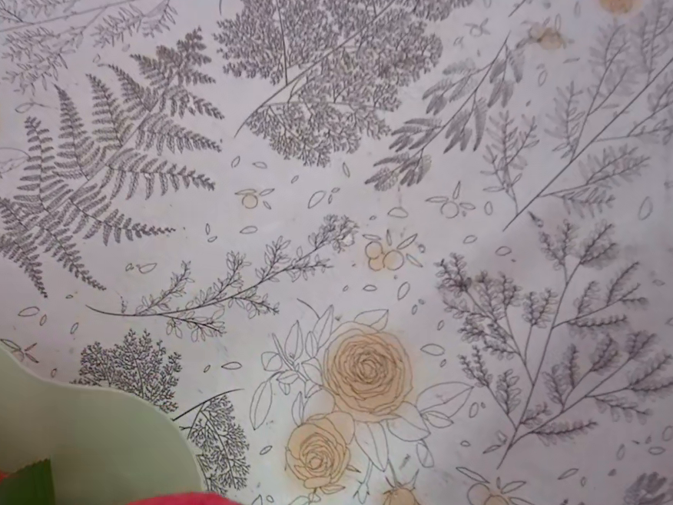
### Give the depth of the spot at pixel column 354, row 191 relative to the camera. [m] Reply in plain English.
Roughly 0.267 m from the viewpoint.

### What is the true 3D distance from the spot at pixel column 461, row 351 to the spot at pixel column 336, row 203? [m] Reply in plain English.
It comes to 0.084 m.

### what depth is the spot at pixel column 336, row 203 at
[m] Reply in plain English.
The depth is 0.262 m.

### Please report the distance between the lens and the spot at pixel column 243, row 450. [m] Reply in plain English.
Roughly 0.213 m from the viewpoint.

